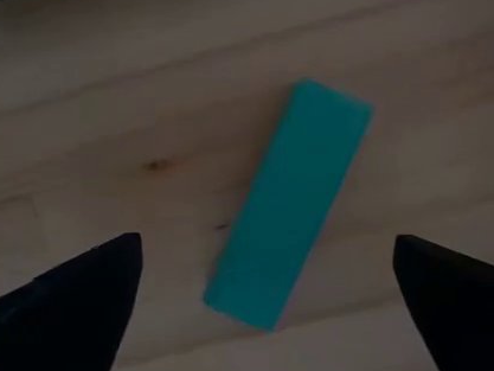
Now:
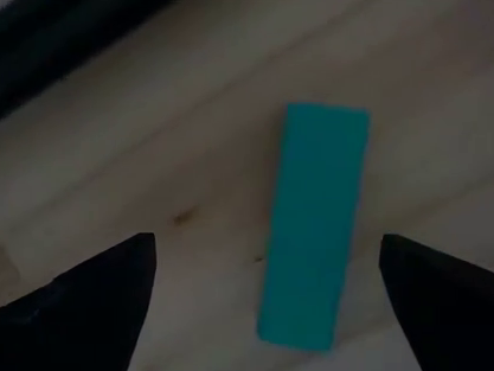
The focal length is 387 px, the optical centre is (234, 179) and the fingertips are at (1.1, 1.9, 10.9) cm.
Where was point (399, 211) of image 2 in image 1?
[373, 212]
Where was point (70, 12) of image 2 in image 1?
out of view
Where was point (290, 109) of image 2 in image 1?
[299, 85]
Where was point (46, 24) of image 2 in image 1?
out of view
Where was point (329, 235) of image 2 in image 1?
[303, 220]
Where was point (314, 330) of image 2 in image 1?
[261, 310]
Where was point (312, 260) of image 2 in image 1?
[279, 240]
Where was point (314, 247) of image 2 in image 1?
[284, 228]
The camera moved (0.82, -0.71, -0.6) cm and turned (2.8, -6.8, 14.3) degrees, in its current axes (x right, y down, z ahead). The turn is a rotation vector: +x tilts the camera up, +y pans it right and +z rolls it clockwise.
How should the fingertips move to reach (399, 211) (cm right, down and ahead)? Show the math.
Match in image 1: (373, 212)
Lens distortion: small
With the camera's turn undone = (373, 212) rotated by (-2.8, 6.8, -14.3) degrees = (434, 190)
Shift in x = 434 − 399 = 35 px
Pixels from centre = 434 − 234 = 200 px
Depth = (focal length × move right − pixels from centre × move ahead) ÷ shift = (387 × 0.82 − 200 × (-0.6)) ÷ 35 = (317.34 − (-120)) ÷ 35 = 437.34 ÷ 35 = 12.5 cm
Right of the camera = (x − centre x) × depth ÷ focal length = (399 − 234) × 12.5 ÷ 387 = 5.3 cm
Down from the camera = (y − centre y) × depth ÷ focal length = (211 − 179) × 12.5 ÷ 387 = 1.0 cm
From the fingertips = (right, down, depth) − fingertips = (5.3, 1.0, 12.5) − (1.1, 1.9, 10.9) = (4.2, -0.9, 1.6) cm
If I closed now, would that point be between the fingertips? no
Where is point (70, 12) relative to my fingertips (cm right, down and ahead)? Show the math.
Match in image 1: out of view, so can't triangulate
Depth ≈ 11.9 cm
Right of the camera = (x − centre x) × depth ÷ focal length = (70 − 234) × 11.9 ÷ 387 = -5.0 cm
Down from the camera = (y − centre y) × depth ÷ focal length = (12 − 179) × 11.9 ÷ 387 = -5.1 cm
From the fingertips = (right, down, depth) − fingertips = (-5.0, -5.1, 11.9) − (1.1, 1.9, 10.9) = (-6.1, -7.0, 1.0) cm
If I closed now, would that point be between the fingertips? no
